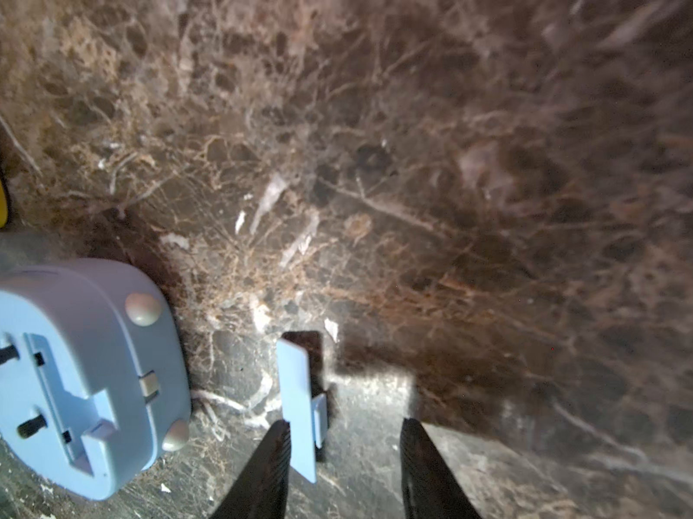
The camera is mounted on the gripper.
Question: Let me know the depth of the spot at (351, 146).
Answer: 0.087 m

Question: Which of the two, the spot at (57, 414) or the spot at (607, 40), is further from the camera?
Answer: The spot at (57, 414)

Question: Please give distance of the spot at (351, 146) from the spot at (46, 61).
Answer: 0.139 m

